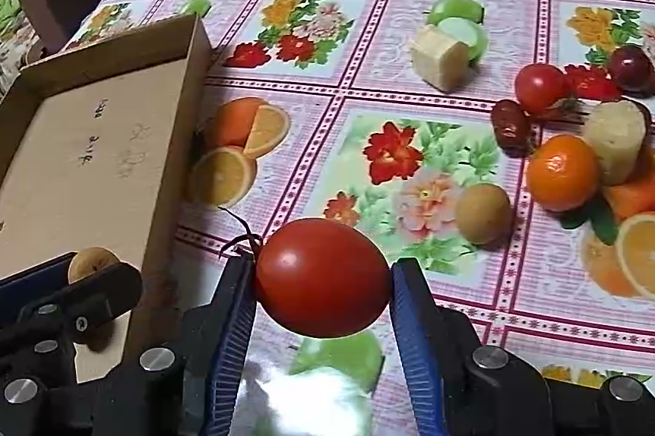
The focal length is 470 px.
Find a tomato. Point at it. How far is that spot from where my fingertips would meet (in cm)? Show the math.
Where the fingertips would meet: pixel (323, 278), depth ≈ 12.9 cm
Tomato: pixel (323, 286), depth ≈ 10.5 cm
Forward = object depth - fingertip depth = 10.5 - 12.9 = -2.4 cm
Right of the fingertips ≈ 0.0 cm
Down from the fingertips ≈ -0.5 cm
Straight-line distance = sqrt(forward^2 + right^2 + down^2) = sqrt((-2.4)^2 + 0.0^2 + (-0.5)^2) = 2.5 cm
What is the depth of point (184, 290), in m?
0.237
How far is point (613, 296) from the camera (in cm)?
17.0
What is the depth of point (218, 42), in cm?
38.1
